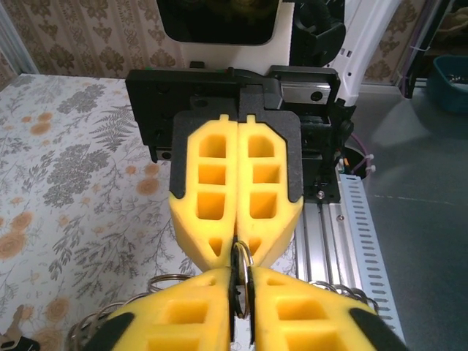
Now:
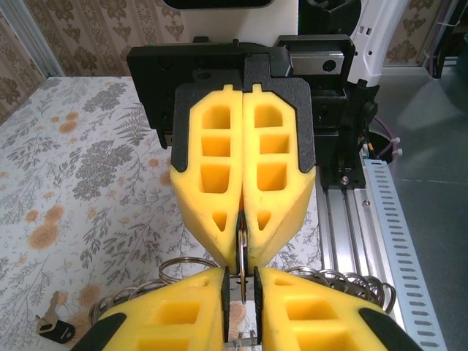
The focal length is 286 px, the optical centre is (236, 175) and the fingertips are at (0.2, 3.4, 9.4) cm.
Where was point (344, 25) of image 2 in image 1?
[328, 49]
